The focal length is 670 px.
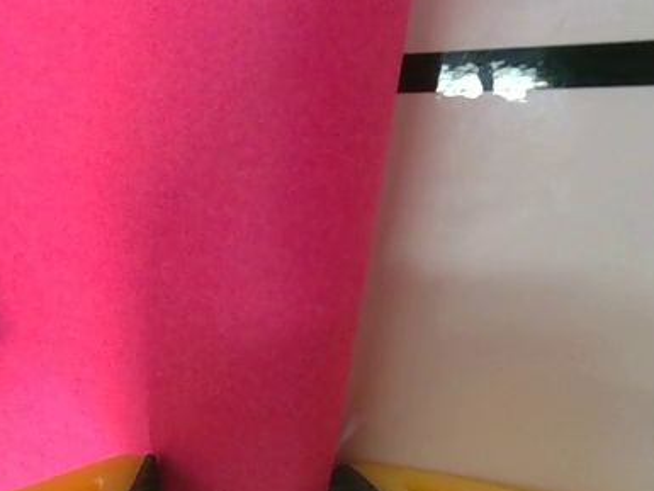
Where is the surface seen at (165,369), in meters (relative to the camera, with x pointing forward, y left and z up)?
(0.089, 0.022, -0.017)

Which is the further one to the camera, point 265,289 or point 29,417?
point 29,417

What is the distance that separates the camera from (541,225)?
0.231 ft

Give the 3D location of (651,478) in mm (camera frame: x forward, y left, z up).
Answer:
(75, -34, -24)

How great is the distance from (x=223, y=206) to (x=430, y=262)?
0.079 ft

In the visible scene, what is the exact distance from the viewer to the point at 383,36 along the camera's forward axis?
6.6 centimetres

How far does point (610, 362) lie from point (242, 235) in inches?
1.61

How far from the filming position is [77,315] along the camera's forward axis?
0.09 m

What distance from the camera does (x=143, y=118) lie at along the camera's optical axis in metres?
0.08

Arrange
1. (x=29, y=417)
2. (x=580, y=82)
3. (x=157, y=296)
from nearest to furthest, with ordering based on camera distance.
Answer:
1. (x=580, y=82)
2. (x=157, y=296)
3. (x=29, y=417)

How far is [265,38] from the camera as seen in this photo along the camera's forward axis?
68mm

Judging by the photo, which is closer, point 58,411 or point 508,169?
point 508,169

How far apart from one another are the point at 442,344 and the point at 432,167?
0.02 meters

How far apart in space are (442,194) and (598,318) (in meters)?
0.02

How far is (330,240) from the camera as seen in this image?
0.245 ft

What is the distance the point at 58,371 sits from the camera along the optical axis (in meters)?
0.10

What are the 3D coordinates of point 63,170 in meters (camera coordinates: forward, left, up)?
(0.087, 0.035, 0.010)

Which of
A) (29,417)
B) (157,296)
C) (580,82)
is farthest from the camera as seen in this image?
(29,417)

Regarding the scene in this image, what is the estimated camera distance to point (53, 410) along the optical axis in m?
0.10

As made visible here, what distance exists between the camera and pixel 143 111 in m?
0.08

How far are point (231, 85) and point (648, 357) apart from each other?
0.05 metres

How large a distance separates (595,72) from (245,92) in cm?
3.4

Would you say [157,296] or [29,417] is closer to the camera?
[157,296]
